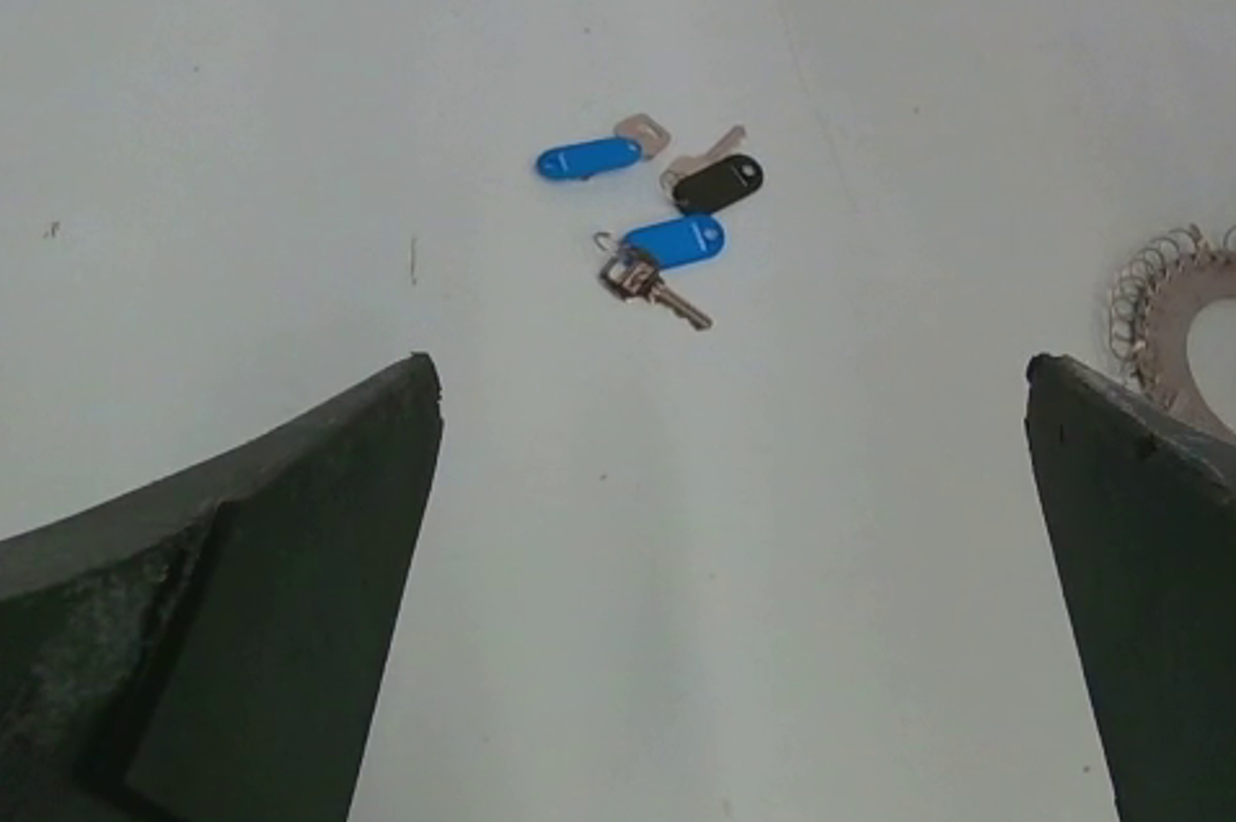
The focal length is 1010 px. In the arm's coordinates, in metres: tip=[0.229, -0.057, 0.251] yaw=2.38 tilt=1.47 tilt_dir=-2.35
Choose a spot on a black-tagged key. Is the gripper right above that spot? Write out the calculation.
Black-tagged key: at (727, 179)
Where the gripper would land: (601, 698)
Gap right in the picture ≈ 0.043 m
Gap up in the picture ≈ 0.227 m
Picture right, in the arm's axes = (cos(yaw), sin(yaw)) = (cos(2.38), sin(2.38)) = (-0.724, 0.690)
Picture up, in the arm's axes = (-sin(yaw), cos(yaw)) = (-0.690, -0.724)
Move = gap right * picture right + gap up * picture up = 0.043 * (-0.724, 0.690) + 0.227 * (-0.690, -0.724) = (-0.188, -0.135) m
Target = tip + move = (0.229, -0.057) + (-0.188, -0.135) = (0.041, -0.192) m
Distance to move = sqrt((-0.188)^2 + (-0.135)^2) = 0.231 m
Lined up (within 0.02 m)? 0.231 >= 0.02, so no
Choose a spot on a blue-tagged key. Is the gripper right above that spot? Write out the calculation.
Blue-tagged key: at (689, 239)
Where the gripper would land: (601, 698)
Gap right in the picture ≈ 0.026 m
Gap up in the picture ≈ 0.192 m
Picture right, in the arm's axes = (cos(yaw), sin(yaw)) = (cos(2.38), sin(2.38)) = (-0.724, 0.690)
Picture up, in the arm's axes = (-sin(yaw), cos(yaw)) = (-0.690, -0.724)
Move = gap right * picture right + gap up * picture up = 0.026 * (-0.724, 0.690) + 0.192 * (-0.690, -0.724) = (-0.151, -0.121) m
Target = tip + move = (0.229, -0.057) + (-0.151, -0.121) = (0.078, -0.178) m
Distance to move = sqrt((-0.151)^2 + (-0.121)^2) = 0.193 m
Lined up (within 0.02 m)? 0.193 >= 0.02, so no
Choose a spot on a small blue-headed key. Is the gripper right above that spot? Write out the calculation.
Small blue-headed key: at (637, 140)
Where the gripper would land: (601, 698)
Gap right in the picture ≈ -0.001 m
Gap up in the picture ≈ 0.241 m
Picture right, in the arm's axes = (cos(yaw), sin(yaw)) = (cos(2.38), sin(2.38)) = (-0.724, 0.690)
Picture up, in the arm's axes = (-sin(yaw), cos(yaw)) = (-0.690, -0.724)
Move = gap right * picture right + gap up * picture up = -0.001 * (-0.724, 0.690) + 0.241 * (-0.690, -0.724) = (-0.166, -0.175) m
Target = tip + move = (0.229, -0.057) + (-0.166, -0.175) = (0.063, -0.232) m
Distance to move = sqrt((-0.166)^2 + (-0.175)^2) = 0.241 m
Lined up (within 0.02 m)? 0.241 >= 0.02, so no
